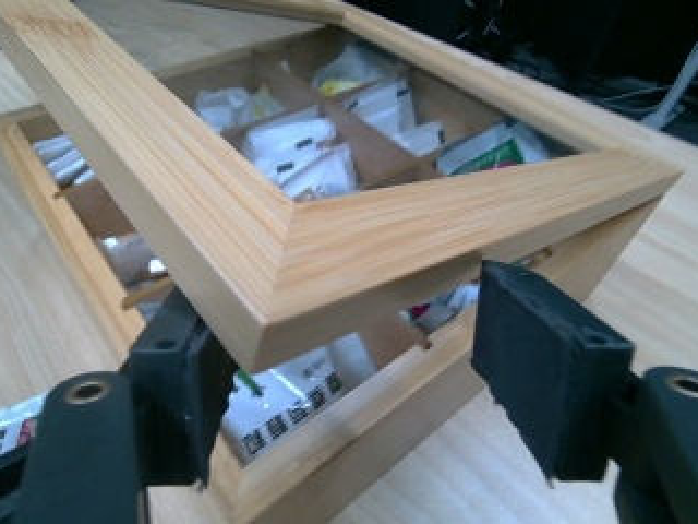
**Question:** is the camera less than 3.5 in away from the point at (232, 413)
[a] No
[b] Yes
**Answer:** a

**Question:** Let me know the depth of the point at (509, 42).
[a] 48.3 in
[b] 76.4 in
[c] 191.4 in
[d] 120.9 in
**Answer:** b

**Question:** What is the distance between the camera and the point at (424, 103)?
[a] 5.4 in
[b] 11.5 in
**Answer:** b

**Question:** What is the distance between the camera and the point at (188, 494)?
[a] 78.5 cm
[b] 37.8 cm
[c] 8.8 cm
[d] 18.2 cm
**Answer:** d

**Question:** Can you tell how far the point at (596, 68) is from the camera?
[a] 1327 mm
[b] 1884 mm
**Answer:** b

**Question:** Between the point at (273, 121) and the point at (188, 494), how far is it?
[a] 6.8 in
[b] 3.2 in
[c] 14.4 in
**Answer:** a

